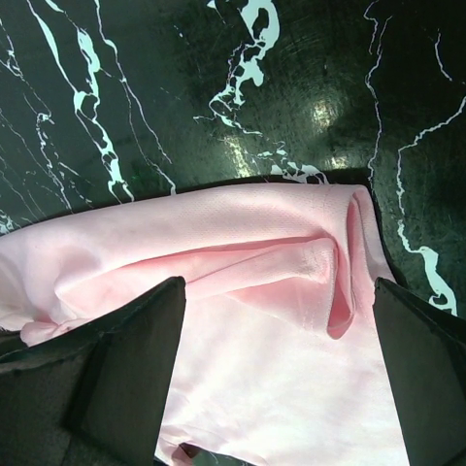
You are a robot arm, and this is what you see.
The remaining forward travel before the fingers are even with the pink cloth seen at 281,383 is 2.0 cm.
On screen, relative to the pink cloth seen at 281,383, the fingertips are higher.
